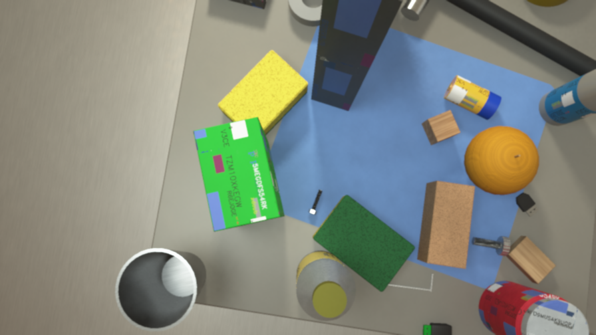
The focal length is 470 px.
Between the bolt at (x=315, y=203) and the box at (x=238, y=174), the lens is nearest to the box.
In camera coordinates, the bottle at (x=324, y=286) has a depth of 41.4 cm.
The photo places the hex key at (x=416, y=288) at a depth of 58.8 cm.
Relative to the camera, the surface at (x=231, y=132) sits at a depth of 44.6 cm.
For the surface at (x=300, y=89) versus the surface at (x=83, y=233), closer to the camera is the surface at (x=300, y=89).
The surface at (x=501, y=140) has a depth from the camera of 53.6 cm.
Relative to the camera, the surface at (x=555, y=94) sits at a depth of 57.5 cm.
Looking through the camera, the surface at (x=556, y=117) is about 58.6 cm away.
